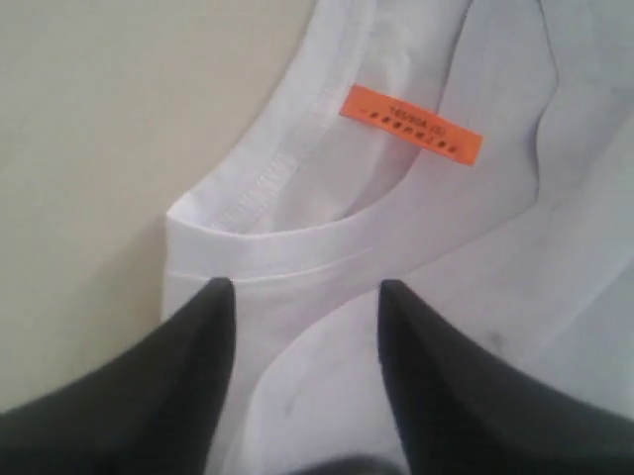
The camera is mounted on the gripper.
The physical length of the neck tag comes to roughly 6 centimeters.
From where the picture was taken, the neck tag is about 19 centimeters away.
